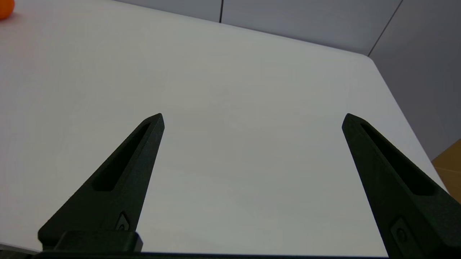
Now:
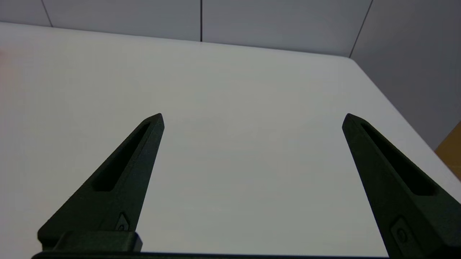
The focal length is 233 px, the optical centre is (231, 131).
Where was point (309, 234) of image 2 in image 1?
[300, 230]
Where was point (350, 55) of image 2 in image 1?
[369, 53]
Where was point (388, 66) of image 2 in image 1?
[406, 68]
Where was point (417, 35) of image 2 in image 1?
[443, 39]
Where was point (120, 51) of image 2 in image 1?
[139, 27]
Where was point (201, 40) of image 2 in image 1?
[220, 21]
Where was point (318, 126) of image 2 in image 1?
[324, 127]
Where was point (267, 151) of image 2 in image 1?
[272, 148]
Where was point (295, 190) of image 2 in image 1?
[293, 188]
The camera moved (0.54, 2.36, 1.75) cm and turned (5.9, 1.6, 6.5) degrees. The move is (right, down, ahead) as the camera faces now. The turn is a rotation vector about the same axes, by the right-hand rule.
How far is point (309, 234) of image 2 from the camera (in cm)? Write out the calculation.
Same point in image 1: (300, 230)
Lens distortion: small
Without the rotation = (300, 230) rotated by (-5.9, -1.6, -6.5) degrees = (309, 250)
Parallax in y = 250 - 234 = 16 px
Pixels from centre = 250 - 131 = 119 px
Depth = (focal length × move down - pixels from centre × move ahead) / parallax = (233 × 2.36 - 119 × 1.75) / 16 = (549.88 - 208.25) / 16 = 341.63 / 16 = 21.4 cm
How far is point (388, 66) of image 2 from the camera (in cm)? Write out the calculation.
Same point in image 1: (406, 68)
Lens distortion: small
Without the rotation = (406, 68) rotated by (-5.9, -1.6, -6.5) degrees = (385, 76)
Parallax in y = 76 - 66 = 10 px
Pixels from centre = 76 - 131 = -55 px
Depth = (focal length × move down - pixels from centre × move ahead) / parallax = (233 × 2.36 - (-55) × 1.75) / 10 = (549.88 - (-96.25)) / 10 = 646.13 / 10 = 64.6 cm
